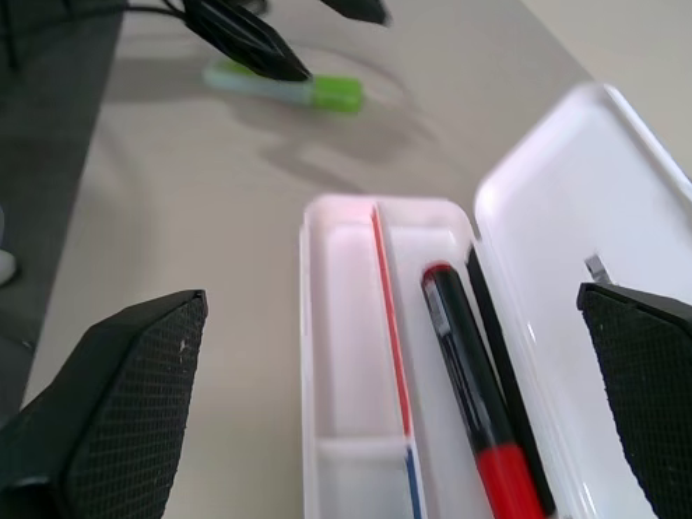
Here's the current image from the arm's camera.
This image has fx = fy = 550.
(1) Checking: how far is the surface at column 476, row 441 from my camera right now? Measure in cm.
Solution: 21.5 cm
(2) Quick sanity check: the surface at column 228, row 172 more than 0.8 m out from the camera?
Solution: nope
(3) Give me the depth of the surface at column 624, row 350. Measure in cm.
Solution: 8.7 cm
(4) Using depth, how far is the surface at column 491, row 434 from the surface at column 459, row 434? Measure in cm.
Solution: 1.7 cm
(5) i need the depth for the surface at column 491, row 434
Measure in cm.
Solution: 21.2 cm
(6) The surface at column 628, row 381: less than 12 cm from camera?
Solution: yep
